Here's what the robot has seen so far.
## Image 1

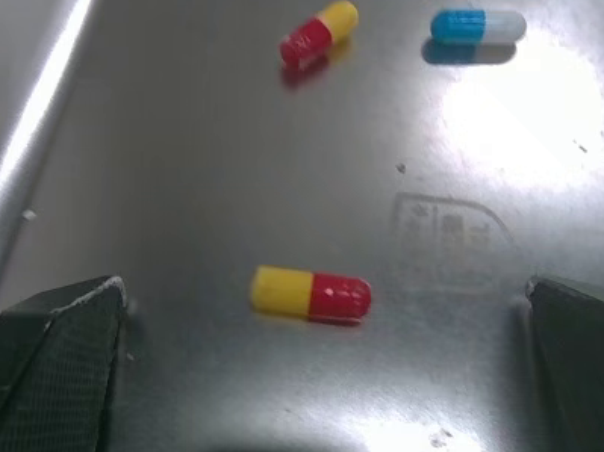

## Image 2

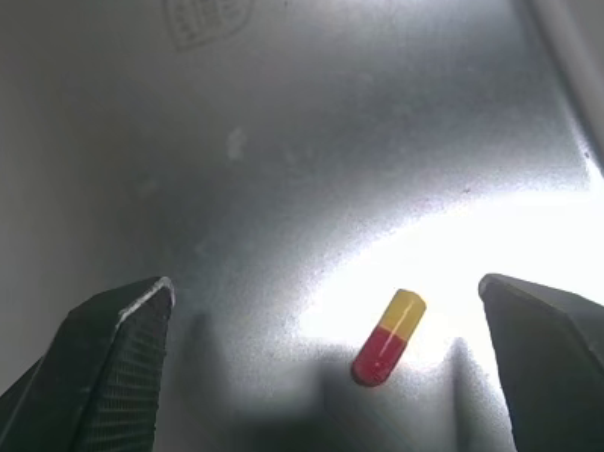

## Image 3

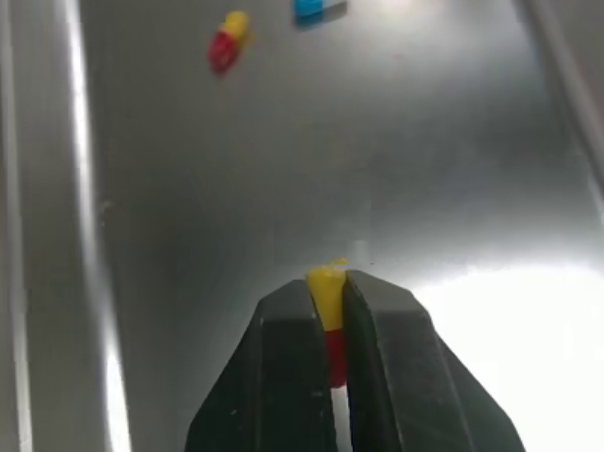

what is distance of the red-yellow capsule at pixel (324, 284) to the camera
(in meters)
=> 0.099 m
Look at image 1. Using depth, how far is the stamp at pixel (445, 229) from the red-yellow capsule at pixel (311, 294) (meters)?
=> 0.030 m
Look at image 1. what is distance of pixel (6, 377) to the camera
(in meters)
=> 0.063 m
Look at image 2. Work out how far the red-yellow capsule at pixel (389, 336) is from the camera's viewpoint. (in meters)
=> 0.118 m
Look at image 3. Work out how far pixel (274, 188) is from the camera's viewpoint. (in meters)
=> 0.192 m
